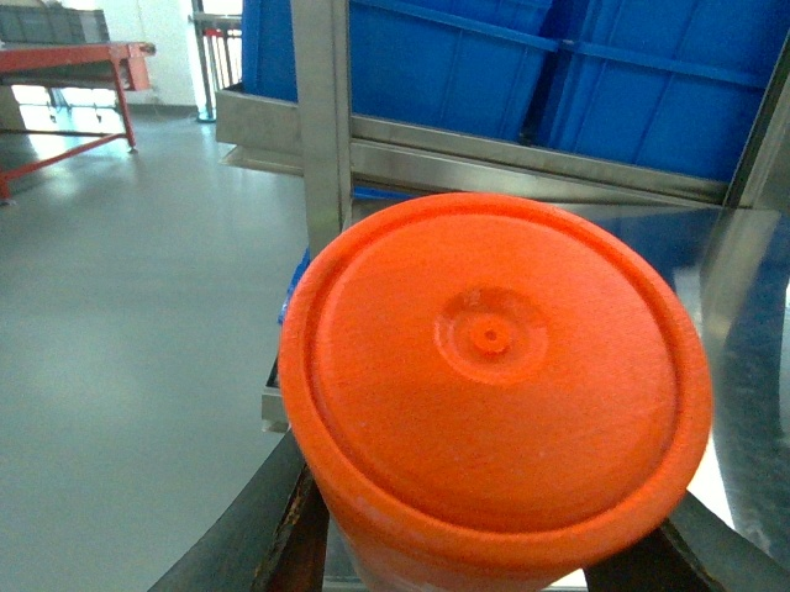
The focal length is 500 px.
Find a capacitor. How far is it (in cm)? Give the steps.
Pixel: (493, 394)
Edges: (310, 469), (678, 299)
Size in pixels = √((678 − 310)² + (469 − 299)²) = 405 px
True size ≈ 5.3 cm
Distance = focal length × true size ÷ size in pixels = 500 × 5.3 ÷ 405 = 6.5 cm
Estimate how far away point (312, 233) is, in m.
0.723
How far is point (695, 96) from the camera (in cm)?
71.3
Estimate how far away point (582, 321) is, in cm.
6.3
